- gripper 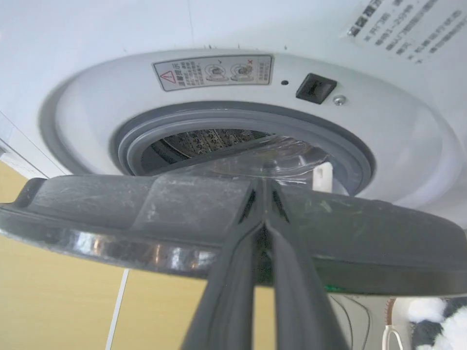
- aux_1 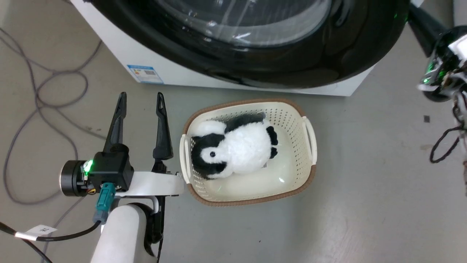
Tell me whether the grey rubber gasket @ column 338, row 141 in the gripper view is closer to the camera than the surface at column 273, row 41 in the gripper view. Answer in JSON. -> {"value": false}
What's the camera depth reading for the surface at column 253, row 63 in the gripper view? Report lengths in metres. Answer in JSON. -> {"value_m": 0.150}
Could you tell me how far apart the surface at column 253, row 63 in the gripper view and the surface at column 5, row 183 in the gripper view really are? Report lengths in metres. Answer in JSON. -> {"value_m": 1.339}
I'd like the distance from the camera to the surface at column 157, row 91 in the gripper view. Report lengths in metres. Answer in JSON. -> {"value_m": 0.185}
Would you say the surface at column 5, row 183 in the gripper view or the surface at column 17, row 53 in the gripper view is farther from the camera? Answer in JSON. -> {"value": "surface at column 5, row 183 in the gripper view"}
